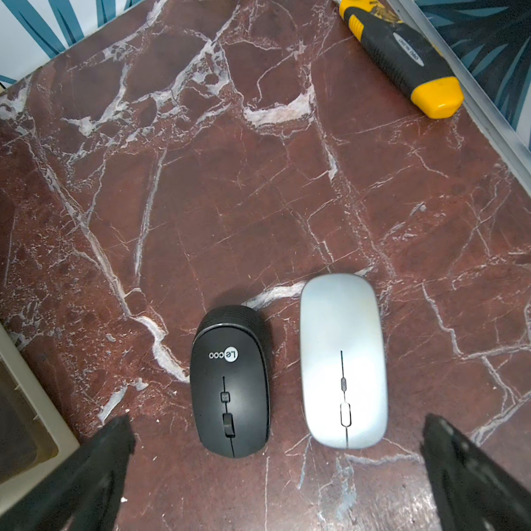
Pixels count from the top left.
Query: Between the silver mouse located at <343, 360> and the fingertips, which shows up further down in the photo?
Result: In the photo, the fingertips appear further down.
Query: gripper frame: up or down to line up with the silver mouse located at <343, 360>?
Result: Go down.
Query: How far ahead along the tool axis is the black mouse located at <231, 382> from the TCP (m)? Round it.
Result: It's 0.09 m.
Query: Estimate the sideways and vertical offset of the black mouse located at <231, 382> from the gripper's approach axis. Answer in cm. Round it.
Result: The gripper should go 3 cm left and 7 cm down.
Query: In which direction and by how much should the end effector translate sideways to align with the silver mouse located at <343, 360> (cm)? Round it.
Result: Close to 4 cm right.
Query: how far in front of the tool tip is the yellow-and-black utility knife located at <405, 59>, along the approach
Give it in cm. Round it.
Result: Estimated 22 cm.
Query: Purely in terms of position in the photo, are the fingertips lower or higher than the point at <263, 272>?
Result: In the photo, the fingertips appear lower than the point at <263, 272>.
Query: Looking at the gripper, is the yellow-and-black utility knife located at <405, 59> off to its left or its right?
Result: My answer: right.
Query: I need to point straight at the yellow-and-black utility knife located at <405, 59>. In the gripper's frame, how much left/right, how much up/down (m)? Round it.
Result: Go 0.10 m right and 0.12 m up.
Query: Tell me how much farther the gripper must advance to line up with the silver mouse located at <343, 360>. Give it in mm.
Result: That'd be 89 mm.
